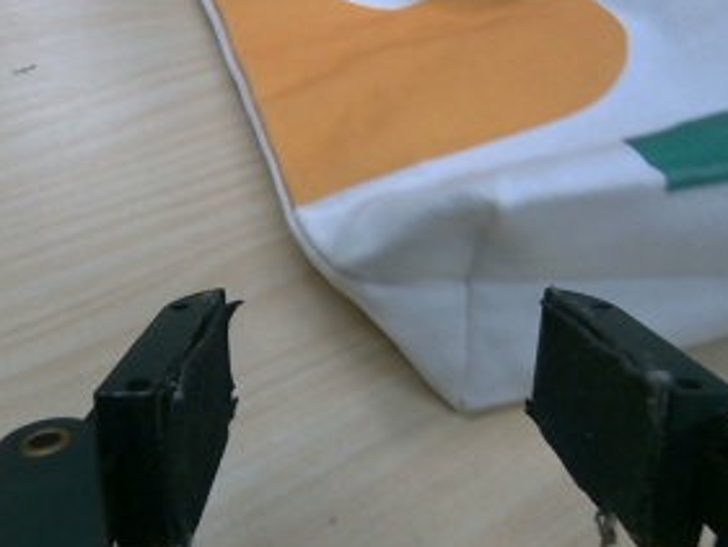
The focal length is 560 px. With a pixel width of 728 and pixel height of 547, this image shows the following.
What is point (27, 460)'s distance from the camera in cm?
6.2

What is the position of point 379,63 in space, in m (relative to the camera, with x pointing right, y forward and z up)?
(0.007, 0.257, 0.095)

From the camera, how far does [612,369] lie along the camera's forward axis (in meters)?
0.081

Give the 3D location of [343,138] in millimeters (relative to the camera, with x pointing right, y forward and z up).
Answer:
(-8, 222, 53)

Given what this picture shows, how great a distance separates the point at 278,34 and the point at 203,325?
0.688ft

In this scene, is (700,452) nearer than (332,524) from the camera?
Yes

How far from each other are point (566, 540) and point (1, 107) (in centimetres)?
24.2

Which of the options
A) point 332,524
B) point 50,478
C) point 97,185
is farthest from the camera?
point 97,185

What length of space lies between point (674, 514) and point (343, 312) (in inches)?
4.57

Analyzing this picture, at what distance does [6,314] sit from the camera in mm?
159

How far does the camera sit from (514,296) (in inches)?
6.17

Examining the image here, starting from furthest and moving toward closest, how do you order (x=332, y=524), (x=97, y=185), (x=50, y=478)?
(x=97, y=185)
(x=332, y=524)
(x=50, y=478)

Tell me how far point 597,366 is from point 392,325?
7.9 cm

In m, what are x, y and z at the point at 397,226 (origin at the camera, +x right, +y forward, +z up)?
(0.008, 0.144, 0.012)

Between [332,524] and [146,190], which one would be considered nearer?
[332,524]

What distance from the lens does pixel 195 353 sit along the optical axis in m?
0.080

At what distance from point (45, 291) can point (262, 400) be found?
0.075 meters

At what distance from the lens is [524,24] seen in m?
0.289

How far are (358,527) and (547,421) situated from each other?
0.066 meters

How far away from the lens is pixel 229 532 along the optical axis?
134 millimetres

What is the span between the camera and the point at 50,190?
7.45 inches

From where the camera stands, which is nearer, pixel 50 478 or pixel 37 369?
pixel 50 478

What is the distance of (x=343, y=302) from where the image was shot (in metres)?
0.181
